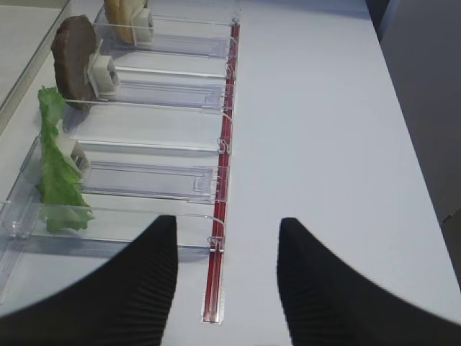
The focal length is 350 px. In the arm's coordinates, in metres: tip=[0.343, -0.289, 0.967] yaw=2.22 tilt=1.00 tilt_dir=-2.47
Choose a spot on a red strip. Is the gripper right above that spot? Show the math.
Red strip: at (220, 217)
Where the gripper would land: (236, 330)
Offset right in the picture ≈ -0.015 m
Offset up in the picture ≈ 0.093 m
Picture right, in the arm's axes = (cos(yaw), sin(yaw)) = (cos(2.22), sin(2.22)) = (-0.605, 0.797)
Picture up, in the arm's axes = (-sin(yaw), cos(yaw)) = (-0.797, -0.605)
Move = offset right × picture right + offset up × picture up = -0.015 × (-0.605, 0.797) + 0.093 × (-0.797, -0.605) = (-0.065, -0.068) m
New position = tip + move = (0.343, -0.289) + (-0.065, -0.068) = (0.278, -0.357) m
Distance to move = √((-0.065)² + (-0.068)²) = 0.094 m
Lined up (within 0.02 m)? 0.094 ≥ 0.02, so no
